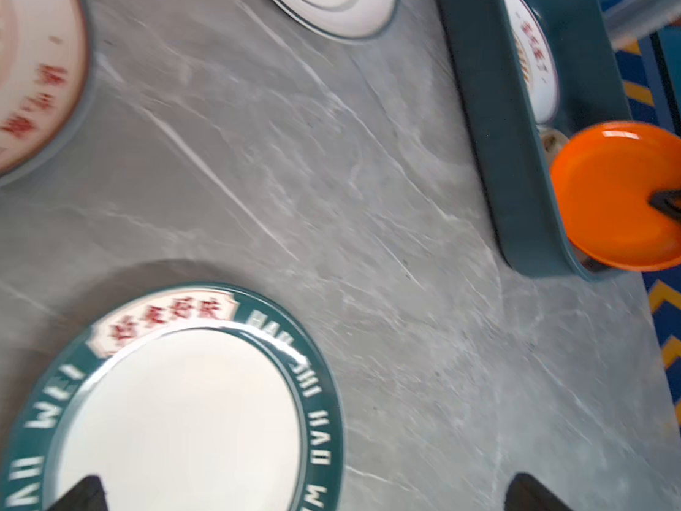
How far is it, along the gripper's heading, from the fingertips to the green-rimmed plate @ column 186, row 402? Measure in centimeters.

11.0 centimeters

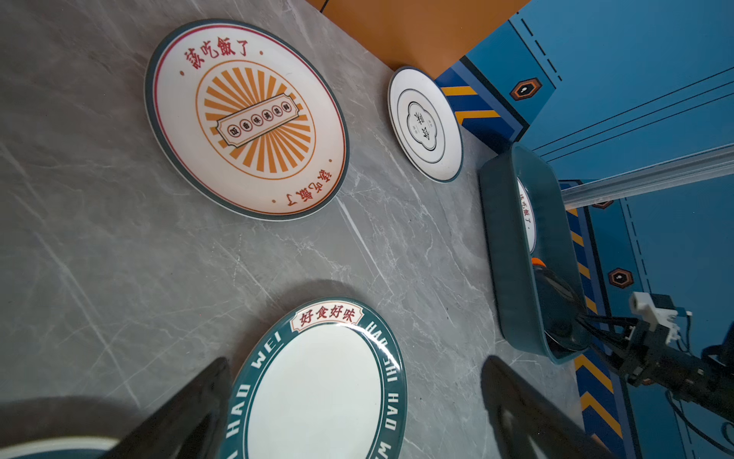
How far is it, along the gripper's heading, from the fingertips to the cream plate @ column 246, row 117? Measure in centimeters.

19.4 centimeters

